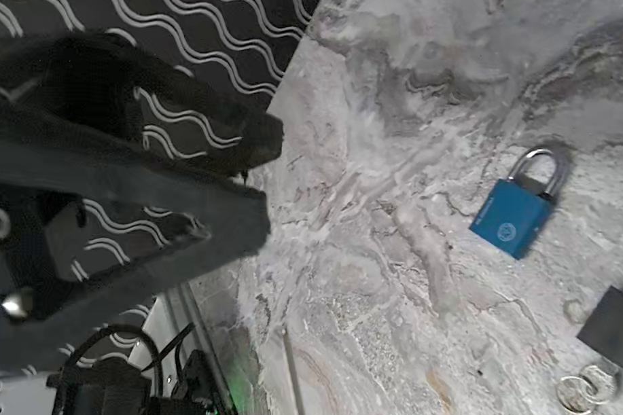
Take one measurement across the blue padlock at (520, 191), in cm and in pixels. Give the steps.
True span ≈ 3.3 cm
Endpoints: (499, 179), (550, 209)
Span in the image = √((550 − 499)² + (209 − 179)²) = 59 px
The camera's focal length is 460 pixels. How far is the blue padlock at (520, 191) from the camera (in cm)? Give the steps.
Distance = focal length × true span / span in the image = 460 × 3.3 / 59 = 25.7 cm
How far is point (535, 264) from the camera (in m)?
0.255
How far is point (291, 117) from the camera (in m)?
0.543
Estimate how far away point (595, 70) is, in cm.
26.2
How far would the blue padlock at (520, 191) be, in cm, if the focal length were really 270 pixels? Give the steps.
Distance = focal length × true span / span in the image = 270 × 3.3 / 59 = 15.1 cm
